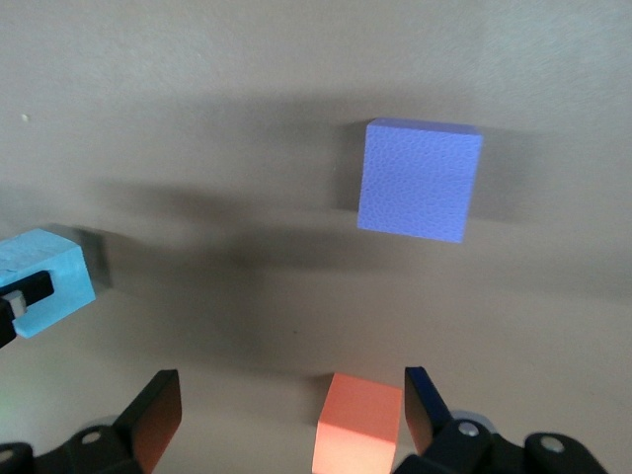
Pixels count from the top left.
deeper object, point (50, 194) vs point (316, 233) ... point (50, 194)
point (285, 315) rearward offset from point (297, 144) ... 2.4 inches
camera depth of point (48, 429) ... 20.4 inches
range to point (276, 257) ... 12.7 inches
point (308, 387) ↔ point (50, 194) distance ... 12.2 inches
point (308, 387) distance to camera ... 14.4 inches
